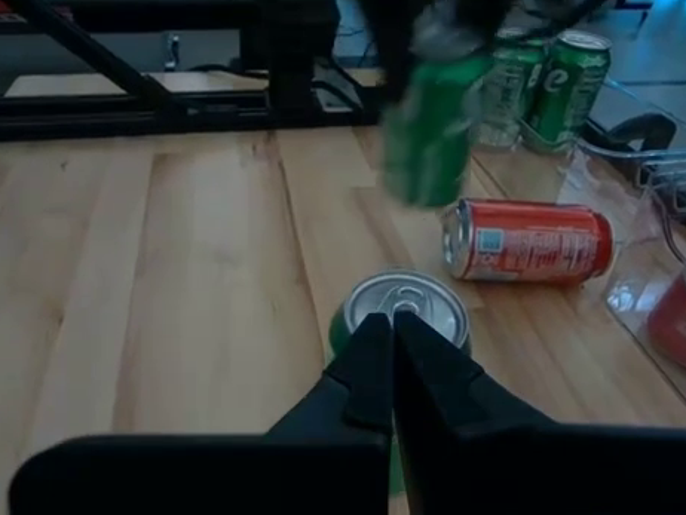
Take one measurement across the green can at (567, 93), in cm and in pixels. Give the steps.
Actual size ≈ 6.0 cm
Edges: (541, 84), (592, 102)
Size in pixels = √((592 - 541)² + (102 - 84)²) = 54 px
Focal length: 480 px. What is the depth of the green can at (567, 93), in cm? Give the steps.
Distance = focal length × actual size / size in pixels = 480 × 6.0 / 54 = 53.3 cm
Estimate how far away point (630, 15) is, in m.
4.120
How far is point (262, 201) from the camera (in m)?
0.474
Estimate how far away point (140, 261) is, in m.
0.399
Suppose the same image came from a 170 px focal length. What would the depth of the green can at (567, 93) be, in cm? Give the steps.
Distance = focal length × actual size / size in pixels = 170 × 6.0 / 54 = 18.9 cm
